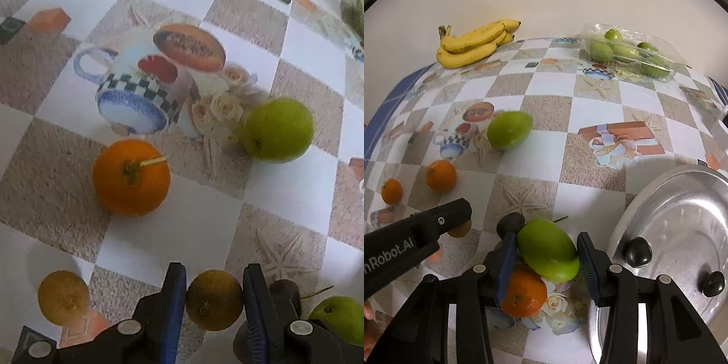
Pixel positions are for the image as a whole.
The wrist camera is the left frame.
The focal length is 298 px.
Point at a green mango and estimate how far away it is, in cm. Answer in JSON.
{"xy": [278, 130], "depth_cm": 15.8}
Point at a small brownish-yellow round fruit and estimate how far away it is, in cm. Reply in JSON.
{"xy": [214, 307], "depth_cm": 11.2}
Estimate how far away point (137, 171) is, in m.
0.126
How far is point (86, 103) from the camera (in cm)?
15.6
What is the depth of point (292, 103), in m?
0.164
